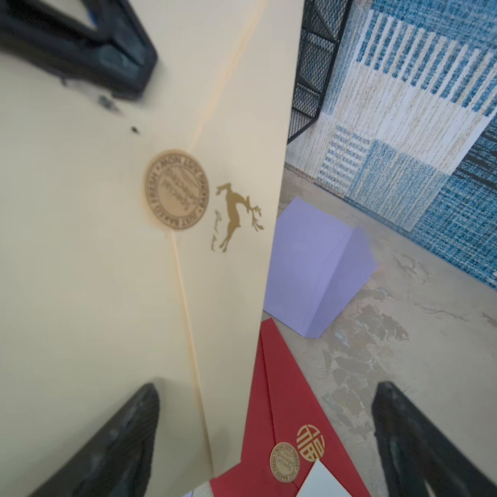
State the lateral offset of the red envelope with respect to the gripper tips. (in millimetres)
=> right: 17
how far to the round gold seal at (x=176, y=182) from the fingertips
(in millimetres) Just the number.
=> 78
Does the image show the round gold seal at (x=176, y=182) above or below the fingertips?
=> above
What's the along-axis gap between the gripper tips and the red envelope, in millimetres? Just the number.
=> 99
